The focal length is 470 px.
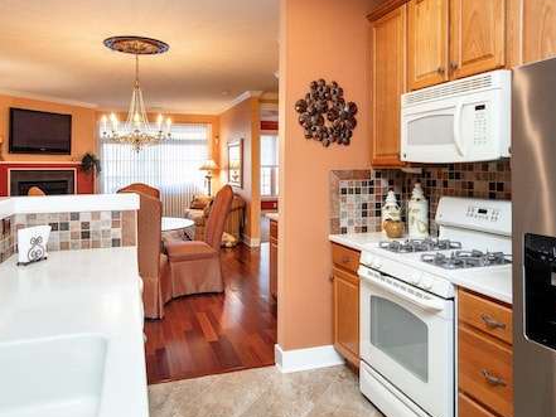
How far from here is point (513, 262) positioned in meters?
1.46

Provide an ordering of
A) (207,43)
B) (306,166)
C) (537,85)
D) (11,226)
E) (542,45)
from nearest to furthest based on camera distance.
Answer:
(537,85)
(542,45)
(11,226)
(306,166)
(207,43)

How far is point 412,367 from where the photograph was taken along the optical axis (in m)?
2.12

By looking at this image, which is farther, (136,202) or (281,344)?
(281,344)

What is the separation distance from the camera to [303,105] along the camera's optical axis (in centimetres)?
285

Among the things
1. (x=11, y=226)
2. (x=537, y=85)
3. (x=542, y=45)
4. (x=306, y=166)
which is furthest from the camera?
(x=306, y=166)

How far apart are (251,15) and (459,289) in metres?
2.81

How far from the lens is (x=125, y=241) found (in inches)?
91.2

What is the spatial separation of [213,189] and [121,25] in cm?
603

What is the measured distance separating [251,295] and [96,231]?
2734 mm

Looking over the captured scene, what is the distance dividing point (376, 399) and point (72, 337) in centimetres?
173

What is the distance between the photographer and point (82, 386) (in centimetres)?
116

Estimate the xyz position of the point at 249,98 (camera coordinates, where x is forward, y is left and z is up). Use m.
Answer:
(7.55, 0.47, 1.79)

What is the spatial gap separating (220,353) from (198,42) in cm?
293

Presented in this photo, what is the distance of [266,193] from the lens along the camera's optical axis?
10907 millimetres

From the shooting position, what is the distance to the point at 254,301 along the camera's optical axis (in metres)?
4.58

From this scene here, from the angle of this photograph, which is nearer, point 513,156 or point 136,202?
point 513,156

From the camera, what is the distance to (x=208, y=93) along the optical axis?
7.60 m

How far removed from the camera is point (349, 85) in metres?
2.97

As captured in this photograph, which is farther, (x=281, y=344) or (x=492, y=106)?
(x=281, y=344)

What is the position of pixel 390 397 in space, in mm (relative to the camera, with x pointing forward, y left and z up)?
(2292, -547, -917)

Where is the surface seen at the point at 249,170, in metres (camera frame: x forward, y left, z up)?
(7.68, 0.47, 0.63)

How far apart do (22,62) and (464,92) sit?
519 centimetres
